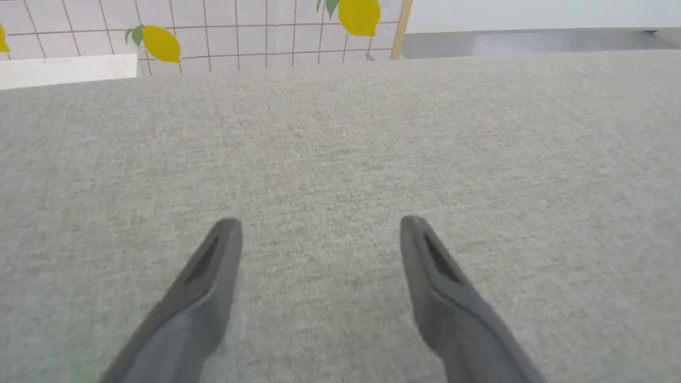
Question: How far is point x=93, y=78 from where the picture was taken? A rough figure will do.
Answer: 57 cm

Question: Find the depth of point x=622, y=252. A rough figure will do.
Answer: 13 cm

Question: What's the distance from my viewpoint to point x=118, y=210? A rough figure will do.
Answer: 11 cm

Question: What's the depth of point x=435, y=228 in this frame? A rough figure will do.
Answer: 13 cm

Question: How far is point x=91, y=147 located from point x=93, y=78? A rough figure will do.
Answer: 54 cm

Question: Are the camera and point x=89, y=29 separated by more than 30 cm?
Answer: yes

